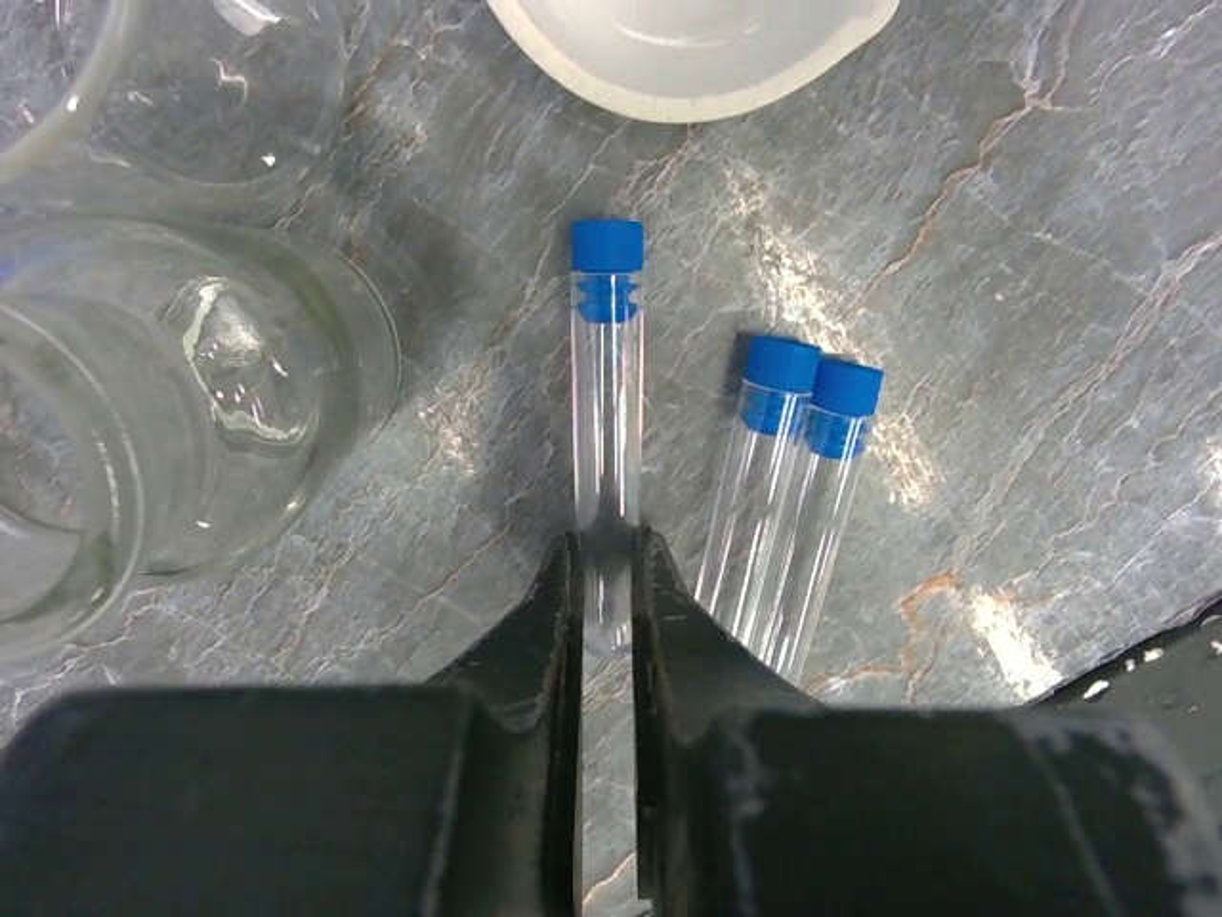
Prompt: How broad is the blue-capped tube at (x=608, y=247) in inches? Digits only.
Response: 0.5

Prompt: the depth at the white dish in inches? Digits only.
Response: 4.4

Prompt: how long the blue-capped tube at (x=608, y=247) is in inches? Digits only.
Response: 3.4

